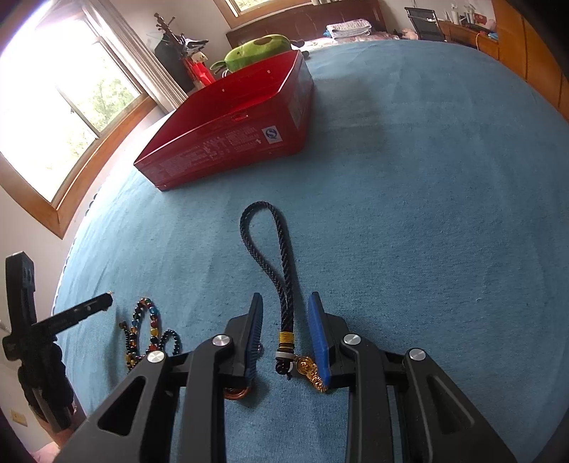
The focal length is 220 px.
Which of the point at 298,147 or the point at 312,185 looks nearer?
the point at 312,185

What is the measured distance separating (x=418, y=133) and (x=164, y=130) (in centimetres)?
38.5

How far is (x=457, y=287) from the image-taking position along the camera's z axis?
10.4 cm

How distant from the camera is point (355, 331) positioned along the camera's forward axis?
120 millimetres

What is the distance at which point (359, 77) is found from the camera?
10.49 inches

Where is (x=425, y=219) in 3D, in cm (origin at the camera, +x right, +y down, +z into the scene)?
(10.1, -1.6, 13.3)

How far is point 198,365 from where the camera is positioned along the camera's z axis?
6.1cm

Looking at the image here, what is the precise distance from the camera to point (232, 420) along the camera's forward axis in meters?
0.115

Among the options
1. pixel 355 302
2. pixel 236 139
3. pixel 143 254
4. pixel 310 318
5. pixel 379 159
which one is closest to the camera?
pixel 310 318

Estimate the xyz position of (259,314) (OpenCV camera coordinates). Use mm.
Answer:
(-12, 35, 104)

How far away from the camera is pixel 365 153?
0.596 ft

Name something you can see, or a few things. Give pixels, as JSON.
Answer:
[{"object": "window", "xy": [71, 107]}, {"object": "cord", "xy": [285, 271]}, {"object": "green plush toy", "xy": [260, 52]}]

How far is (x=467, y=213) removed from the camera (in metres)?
0.119

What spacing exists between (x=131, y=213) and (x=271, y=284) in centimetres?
32.3

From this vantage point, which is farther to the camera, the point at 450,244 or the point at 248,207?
the point at 248,207

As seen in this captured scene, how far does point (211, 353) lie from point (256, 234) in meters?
0.125

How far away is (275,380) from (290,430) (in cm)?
3.7

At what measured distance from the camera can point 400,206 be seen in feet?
0.475
